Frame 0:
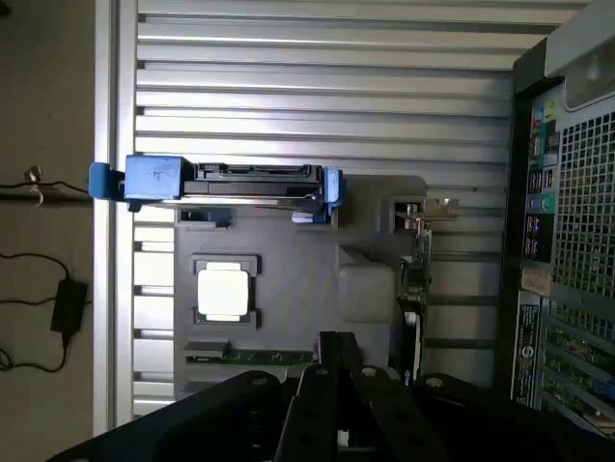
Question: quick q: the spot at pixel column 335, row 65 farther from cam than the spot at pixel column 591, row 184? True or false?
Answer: true

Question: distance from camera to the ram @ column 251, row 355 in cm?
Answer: 32.6 centimetres

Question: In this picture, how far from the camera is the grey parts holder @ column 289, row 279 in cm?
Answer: 32.9 centimetres

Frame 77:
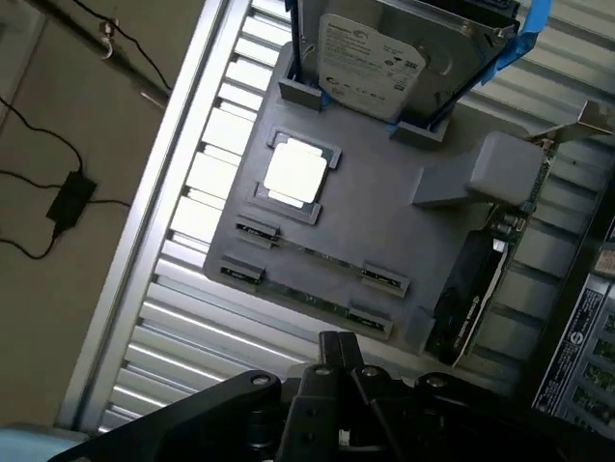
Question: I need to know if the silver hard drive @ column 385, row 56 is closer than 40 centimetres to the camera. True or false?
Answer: true

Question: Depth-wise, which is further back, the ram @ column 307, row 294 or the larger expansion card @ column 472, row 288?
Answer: the ram

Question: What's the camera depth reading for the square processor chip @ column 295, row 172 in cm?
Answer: 29.9 centimetres

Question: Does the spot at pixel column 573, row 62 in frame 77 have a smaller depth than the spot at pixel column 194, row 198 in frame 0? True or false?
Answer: false

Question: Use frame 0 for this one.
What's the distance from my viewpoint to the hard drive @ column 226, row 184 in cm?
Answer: 17.9 centimetres

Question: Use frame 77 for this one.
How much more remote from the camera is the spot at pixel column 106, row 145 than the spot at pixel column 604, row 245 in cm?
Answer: 86.7 centimetres

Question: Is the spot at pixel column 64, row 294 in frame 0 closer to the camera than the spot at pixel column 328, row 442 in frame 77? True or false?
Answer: false

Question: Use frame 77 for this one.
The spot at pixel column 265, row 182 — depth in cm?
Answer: 29.9 centimetres

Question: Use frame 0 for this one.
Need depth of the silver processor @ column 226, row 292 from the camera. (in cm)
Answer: 31.7 centimetres

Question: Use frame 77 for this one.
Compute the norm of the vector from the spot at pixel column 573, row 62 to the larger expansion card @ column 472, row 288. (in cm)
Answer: 22.1 centimetres

